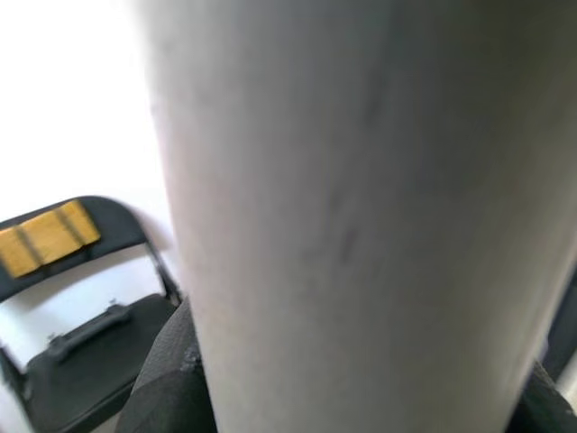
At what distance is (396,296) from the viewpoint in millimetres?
50

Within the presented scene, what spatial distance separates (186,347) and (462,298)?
0.05 metres

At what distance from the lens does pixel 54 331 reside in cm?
88.8

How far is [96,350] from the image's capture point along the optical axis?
829 millimetres

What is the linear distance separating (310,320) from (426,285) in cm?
1.7

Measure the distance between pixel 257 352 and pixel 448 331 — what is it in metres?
0.03

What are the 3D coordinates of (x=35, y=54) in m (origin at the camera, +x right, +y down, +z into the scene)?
(-0.563, -0.352, 0.790)

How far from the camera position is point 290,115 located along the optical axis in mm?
43

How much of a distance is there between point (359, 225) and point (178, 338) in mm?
44

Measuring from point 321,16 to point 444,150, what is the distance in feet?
0.07

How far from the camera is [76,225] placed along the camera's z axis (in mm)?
878

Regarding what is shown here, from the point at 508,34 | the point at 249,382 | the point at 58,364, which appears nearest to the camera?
the point at 508,34

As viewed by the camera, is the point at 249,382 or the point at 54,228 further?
the point at 54,228

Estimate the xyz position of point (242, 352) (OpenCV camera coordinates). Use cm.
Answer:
(-0.8, 2.2, 5.9)

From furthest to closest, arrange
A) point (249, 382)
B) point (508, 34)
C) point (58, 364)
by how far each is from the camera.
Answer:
1. point (58, 364)
2. point (249, 382)
3. point (508, 34)

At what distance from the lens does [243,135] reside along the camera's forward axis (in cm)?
4.5

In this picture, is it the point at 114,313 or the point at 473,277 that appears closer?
the point at 473,277

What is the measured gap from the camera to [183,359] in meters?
0.07

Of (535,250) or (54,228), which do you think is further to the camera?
(54,228)

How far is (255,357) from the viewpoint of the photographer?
0.06m

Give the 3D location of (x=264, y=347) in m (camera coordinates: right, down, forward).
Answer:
(-0.004, 0.021, 0.057)

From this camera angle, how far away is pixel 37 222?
0.82m
